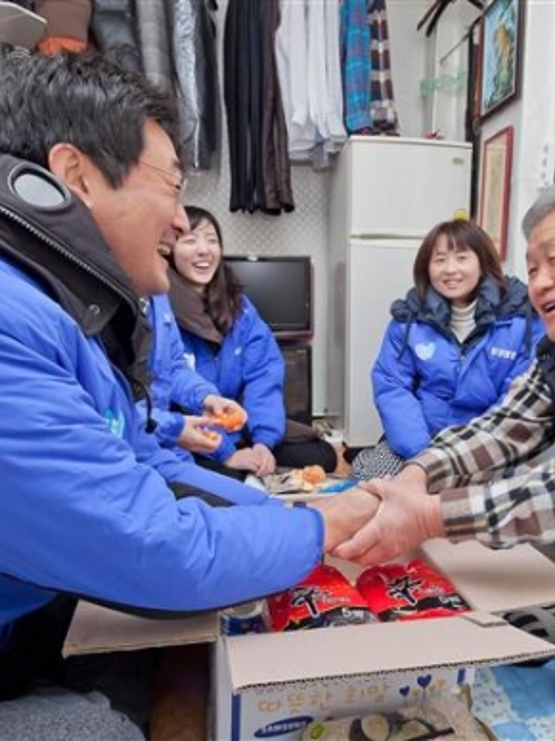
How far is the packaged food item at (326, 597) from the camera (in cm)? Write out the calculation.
Endpoints: (267, 622), (371, 611)
True size ≈ 16.7 cm
Apparent size = √((371 − 267)² + (622 − 611)²) = 105 px
Focal length ≈ 580 px
Depth = focal length × true size / apparent size = 580 × 16.7 / 105 = 92.2 cm
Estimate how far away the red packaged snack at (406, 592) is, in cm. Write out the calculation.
Endpoints: (356, 580), (470, 610)
True size ≈ 20.5 cm
Apparent size = √((470 − 356)² + (610 − 580)²) = 118 px
Depth = focal length × true size / apparent size = 580 × 20.5 / 118 = 100.8 cm
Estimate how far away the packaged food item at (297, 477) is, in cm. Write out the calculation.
Endpoints: (263, 486), (327, 476)
True size ≈ 22.2 cm
Apparent size = √((327 − 263)² + (486 − 476)²) = 65 px
Depth = focal length × true size / apparent size = 580 × 22.2 / 65 = 198.1 cm
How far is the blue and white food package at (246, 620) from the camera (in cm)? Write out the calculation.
Endpoints: (220, 618), (266, 618)
True size ≈ 7.2 cm
Apparent size = 266 − 220 = 46 px
Depth = focal length × true size / apparent size = 580 × 7.2 / 46 = 90.8 cm
